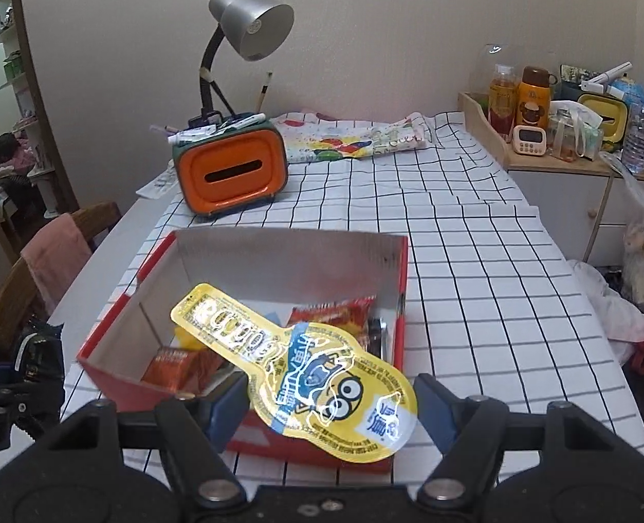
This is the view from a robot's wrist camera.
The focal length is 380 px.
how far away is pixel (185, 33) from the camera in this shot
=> Around 847 mm
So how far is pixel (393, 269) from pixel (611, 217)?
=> Around 727 mm
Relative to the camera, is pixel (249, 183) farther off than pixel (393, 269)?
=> Yes
